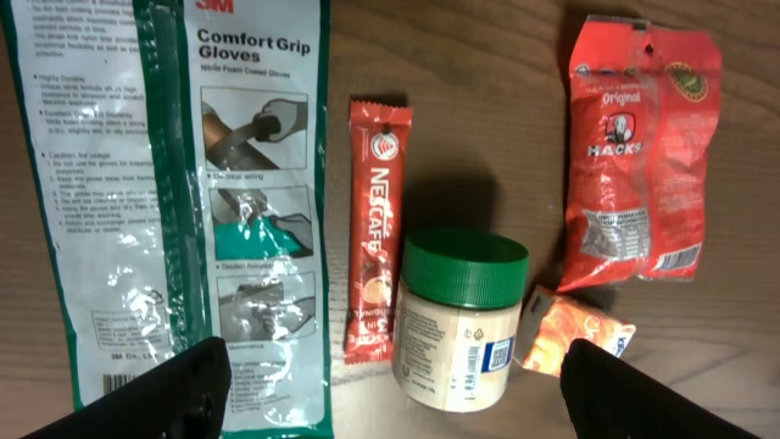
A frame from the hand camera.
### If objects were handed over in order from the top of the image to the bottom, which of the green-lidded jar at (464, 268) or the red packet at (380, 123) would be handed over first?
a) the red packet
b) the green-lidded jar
a

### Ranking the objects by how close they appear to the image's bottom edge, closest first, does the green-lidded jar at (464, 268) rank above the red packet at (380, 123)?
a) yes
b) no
a

